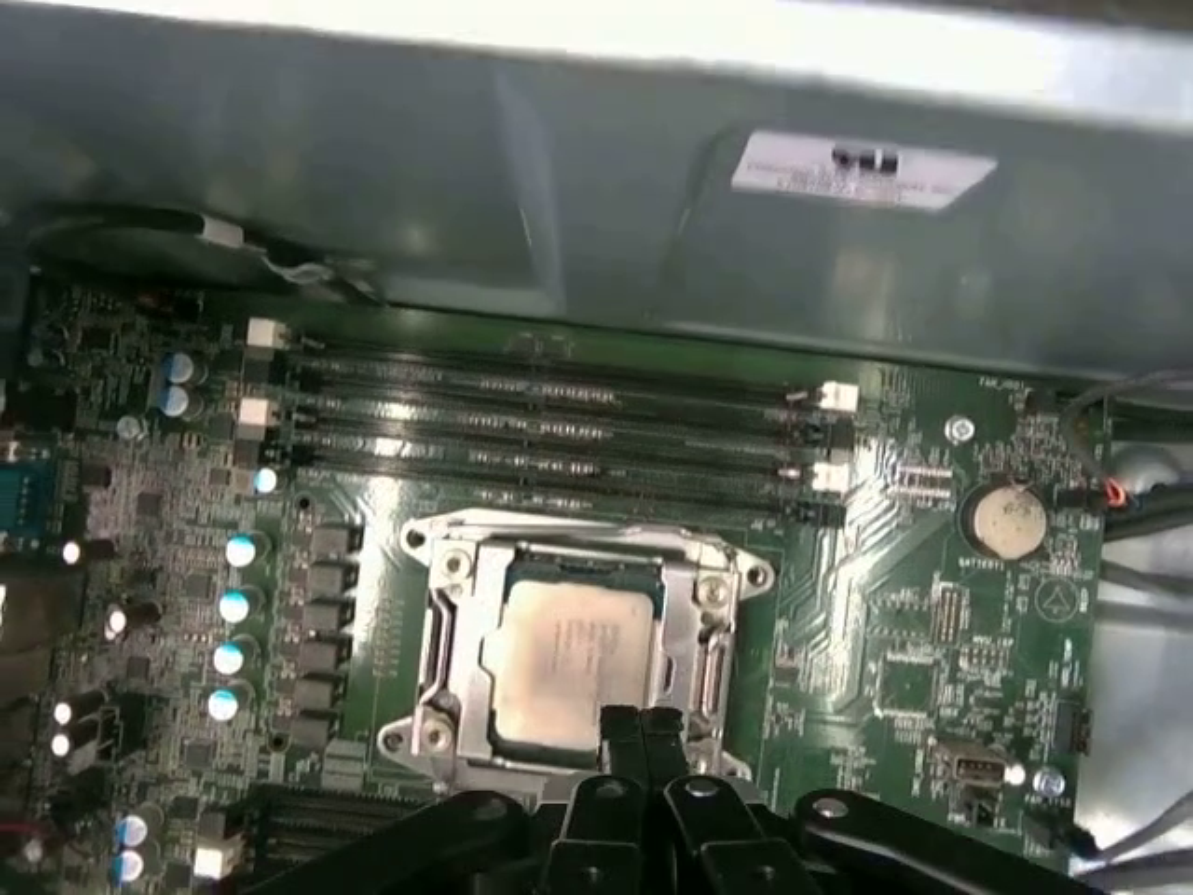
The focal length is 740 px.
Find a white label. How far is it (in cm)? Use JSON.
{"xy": [863, 172], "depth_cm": 9.5}
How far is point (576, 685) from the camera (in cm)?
19.5
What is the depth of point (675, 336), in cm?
20.2
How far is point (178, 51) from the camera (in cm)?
8.9
